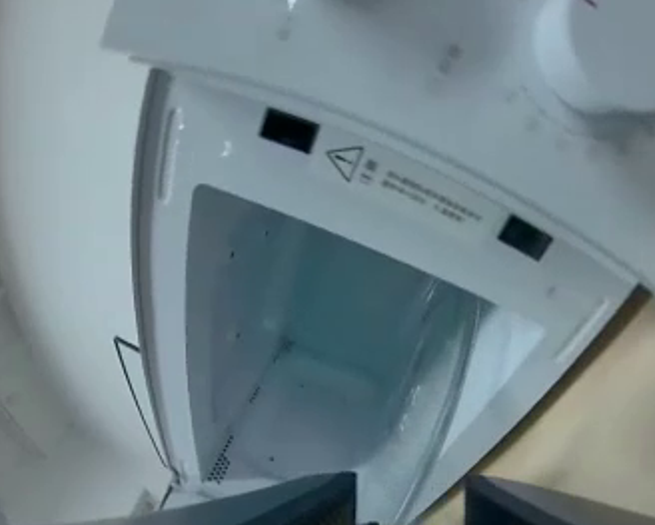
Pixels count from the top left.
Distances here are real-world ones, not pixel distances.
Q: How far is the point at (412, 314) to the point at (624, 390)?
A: Somewhere around 12.7 in.
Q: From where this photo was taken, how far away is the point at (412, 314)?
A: 16.3 in from the camera.
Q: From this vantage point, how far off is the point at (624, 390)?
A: 3.7 in, roughly.
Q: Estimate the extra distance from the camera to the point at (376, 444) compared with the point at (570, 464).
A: Just about 8.8 in.
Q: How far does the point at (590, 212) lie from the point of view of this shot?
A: Close to 3.0 in.
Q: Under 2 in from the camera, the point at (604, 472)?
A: nope
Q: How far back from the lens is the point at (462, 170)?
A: The point at (462, 170) sits about 3.5 in away.
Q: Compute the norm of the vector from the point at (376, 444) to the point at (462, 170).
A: 13.7 in or so.
